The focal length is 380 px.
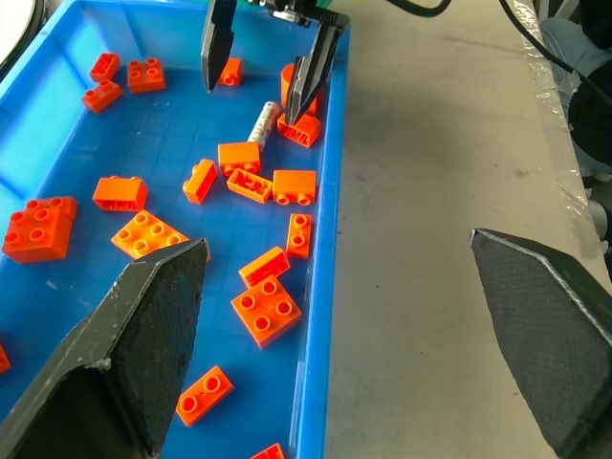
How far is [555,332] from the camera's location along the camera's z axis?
0.220ft

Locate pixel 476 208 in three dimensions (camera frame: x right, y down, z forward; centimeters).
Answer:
(12.6, -1.7, 28.1)

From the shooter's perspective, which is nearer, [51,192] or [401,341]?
[401,341]

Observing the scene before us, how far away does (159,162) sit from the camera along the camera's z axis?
28.8 cm

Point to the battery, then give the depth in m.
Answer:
[263,122], 0.293 m

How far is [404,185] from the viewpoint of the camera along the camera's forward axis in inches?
11.33

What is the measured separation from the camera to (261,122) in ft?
0.960

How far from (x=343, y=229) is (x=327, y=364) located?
11.4 centimetres

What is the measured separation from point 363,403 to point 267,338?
0.067m

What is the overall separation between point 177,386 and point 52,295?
0.676 ft

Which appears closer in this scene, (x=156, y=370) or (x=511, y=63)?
(x=156, y=370)

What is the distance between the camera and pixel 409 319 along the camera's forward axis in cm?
23.8

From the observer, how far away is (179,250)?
0.083 meters

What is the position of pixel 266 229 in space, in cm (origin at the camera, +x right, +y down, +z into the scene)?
(-2.8, -0.2, 26.0)

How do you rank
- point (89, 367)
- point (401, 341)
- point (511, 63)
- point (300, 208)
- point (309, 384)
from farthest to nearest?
point (511, 63), point (300, 208), point (401, 341), point (309, 384), point (89, 367)

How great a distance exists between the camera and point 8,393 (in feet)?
0.672

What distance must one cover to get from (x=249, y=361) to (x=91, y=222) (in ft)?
0.488

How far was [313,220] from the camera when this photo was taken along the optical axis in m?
0.260
